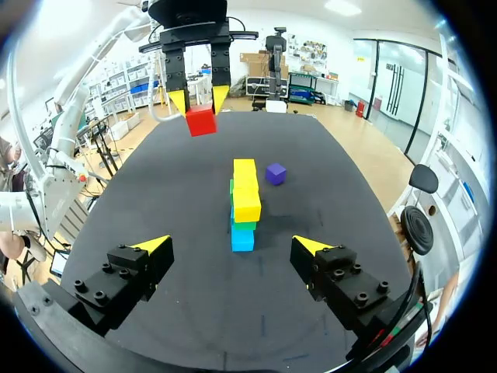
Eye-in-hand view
In pixel coordinates where y counts downward from the top row, which of the yellow cube seen at (245,198) or the red cube seen at (200,118) has the smaller y value?
the red cube
Sorting items by how far they are from the camera, closest first, does the red cube seen at (200,118) come after the purple cube seen at (275,171)?
no
Suppose you tipped the photo onto its side so its top edge faced right. Which of the red cube seen at (200,118) or the yellow cube seen at (245,198) would sit nearer the right edge?
the red cube
In a depth map from this camera where larger values mean farther, would the yellow cube seen at (245,198) have a smaller value than the purple cube seen at (275,171)?
yes
Splitting the picture with one vertical line so the purple cube seen at (275,171) and the red cube seen at (200,118) land on different sides, which side gets the purple cube seen at (275,171): right or left?
right
From the camera's view, which way should the purple cube seen at (275,171) not be slid if it is meant to get closer to the red cube seen at (200,118) sideways: left or right?
right
